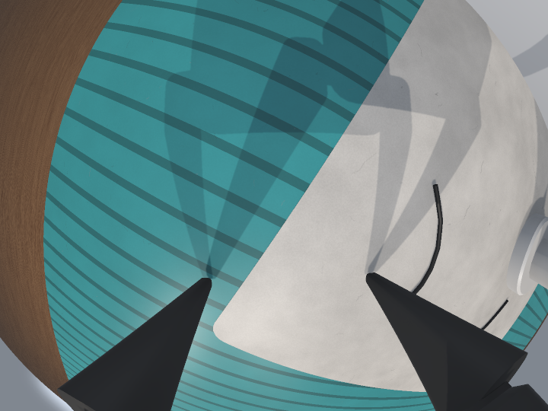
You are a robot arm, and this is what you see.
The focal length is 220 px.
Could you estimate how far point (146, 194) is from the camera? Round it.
Depth: 4 inches.

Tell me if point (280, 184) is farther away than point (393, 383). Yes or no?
No.

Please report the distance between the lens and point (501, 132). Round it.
4 inches or so.

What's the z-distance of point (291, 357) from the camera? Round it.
Roughly 5 inches from the viewpoint.

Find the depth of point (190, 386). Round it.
Looks like 6 inches.

